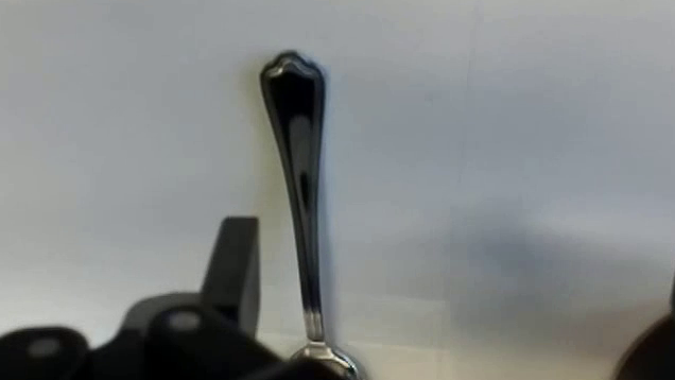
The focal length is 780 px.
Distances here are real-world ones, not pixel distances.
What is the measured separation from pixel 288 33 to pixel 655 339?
0.543 feet

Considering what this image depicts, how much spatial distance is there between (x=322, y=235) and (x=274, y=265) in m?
0.023

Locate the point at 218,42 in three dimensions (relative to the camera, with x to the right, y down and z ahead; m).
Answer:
(-0.036, -0.044, 0.230)

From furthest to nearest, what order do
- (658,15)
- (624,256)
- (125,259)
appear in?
1. (125,259)
2. (624,256)
3. (658,15)

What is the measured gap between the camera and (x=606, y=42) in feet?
0.720

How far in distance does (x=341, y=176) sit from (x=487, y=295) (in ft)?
0.227

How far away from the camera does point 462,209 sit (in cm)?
25.5

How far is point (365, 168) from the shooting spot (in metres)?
0.250

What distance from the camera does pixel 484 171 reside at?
0.246 m

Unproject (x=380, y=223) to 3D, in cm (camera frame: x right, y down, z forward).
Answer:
(1.4, 1.1, 26.1)

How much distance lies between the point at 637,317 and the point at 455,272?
6.5 centimetres

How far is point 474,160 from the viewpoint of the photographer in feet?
0.803

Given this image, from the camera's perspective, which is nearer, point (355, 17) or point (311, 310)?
point (355, 17)

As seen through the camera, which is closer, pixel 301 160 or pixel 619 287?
pixel 301 160

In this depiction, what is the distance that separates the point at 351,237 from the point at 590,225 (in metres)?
0.078

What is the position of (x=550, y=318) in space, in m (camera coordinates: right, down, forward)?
(0.075, 0.045, 0.277)

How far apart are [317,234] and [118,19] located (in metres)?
0.095

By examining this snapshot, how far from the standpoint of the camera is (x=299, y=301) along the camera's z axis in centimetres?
28.4

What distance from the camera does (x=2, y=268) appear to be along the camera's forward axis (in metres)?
0.288

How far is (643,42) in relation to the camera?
219 millimetres

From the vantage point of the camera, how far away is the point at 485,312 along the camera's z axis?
10.95 inches

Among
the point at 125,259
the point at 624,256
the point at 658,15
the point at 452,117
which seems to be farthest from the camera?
the point at 125,259
